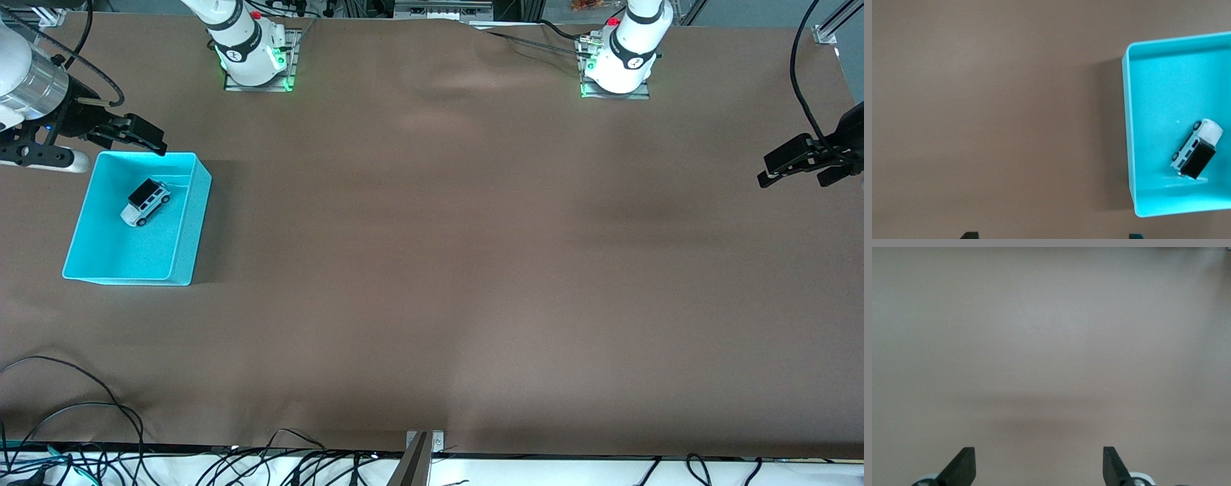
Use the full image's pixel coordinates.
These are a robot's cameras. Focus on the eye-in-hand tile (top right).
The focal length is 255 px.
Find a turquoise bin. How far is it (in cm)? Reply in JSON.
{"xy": [1129, 119], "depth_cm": 46.3}
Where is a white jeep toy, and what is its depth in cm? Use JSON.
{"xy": [1197, 150], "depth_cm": 51.0}
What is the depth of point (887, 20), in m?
0.502
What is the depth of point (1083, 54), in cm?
51.4
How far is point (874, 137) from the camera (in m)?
0.560
